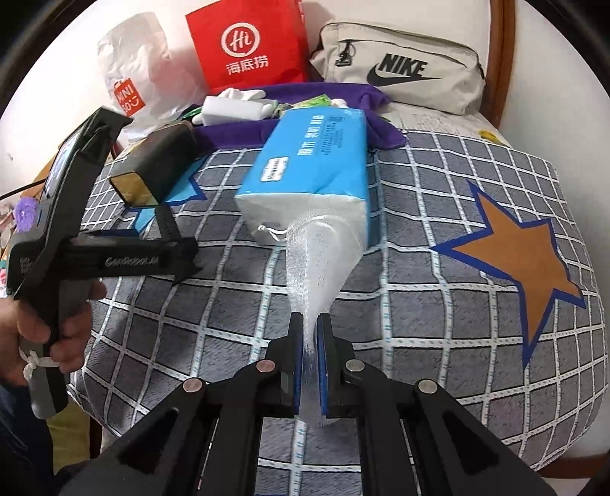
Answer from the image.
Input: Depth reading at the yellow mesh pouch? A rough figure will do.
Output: Can't see any yellow mesh pouch
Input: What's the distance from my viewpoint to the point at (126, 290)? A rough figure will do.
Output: Approx. 18 cm
